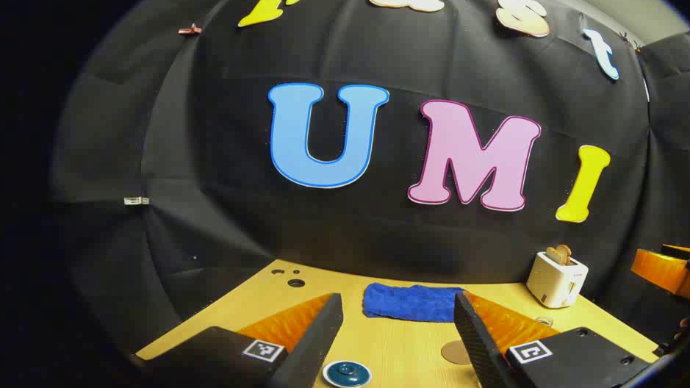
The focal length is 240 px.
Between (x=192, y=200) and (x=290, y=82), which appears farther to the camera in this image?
(x=192, y=200)

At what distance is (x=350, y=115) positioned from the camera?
0.61 metres

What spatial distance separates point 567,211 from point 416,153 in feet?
1.87

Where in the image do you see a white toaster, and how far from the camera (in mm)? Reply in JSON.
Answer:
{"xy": [556, 278], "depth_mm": 428}

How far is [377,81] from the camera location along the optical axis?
574 millimetres

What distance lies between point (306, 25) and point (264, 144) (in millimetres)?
465

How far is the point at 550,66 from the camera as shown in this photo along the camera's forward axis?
42.2 cm

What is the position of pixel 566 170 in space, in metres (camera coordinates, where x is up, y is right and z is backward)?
(0.085, 0.681, -0.487)

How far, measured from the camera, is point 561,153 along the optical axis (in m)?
0.48

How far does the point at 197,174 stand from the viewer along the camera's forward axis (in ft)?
2.44

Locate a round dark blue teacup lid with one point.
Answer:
[347,374]

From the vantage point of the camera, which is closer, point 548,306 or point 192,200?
point 548,306

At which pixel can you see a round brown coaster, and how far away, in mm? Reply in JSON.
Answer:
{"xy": [455, 352], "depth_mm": 354}

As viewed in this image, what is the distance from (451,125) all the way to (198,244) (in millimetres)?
952

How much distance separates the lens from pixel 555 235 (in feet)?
1.76

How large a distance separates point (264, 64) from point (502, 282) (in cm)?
115.0

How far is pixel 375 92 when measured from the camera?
22.77 inches

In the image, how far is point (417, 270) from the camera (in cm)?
67.1

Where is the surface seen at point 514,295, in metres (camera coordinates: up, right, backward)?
(-0.385, 0.522, -0.549)

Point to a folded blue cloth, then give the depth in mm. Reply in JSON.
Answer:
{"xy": [412, 302], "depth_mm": 553}
